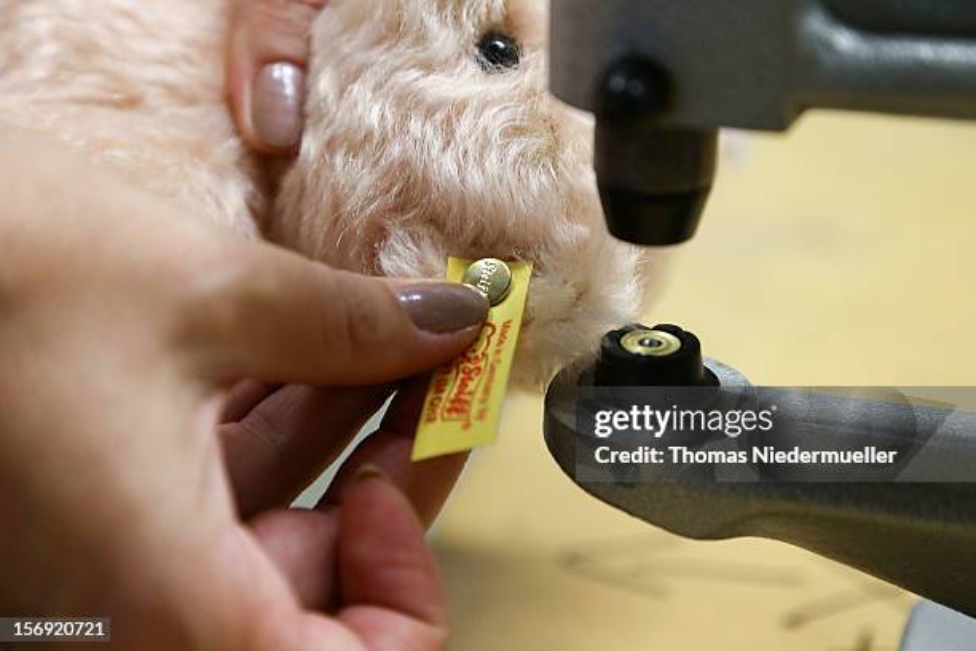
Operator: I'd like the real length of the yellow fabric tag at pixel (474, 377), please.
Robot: Judging from the image, the yellow fabric tag at pixel (474, 377) is about 3.6 cm long.
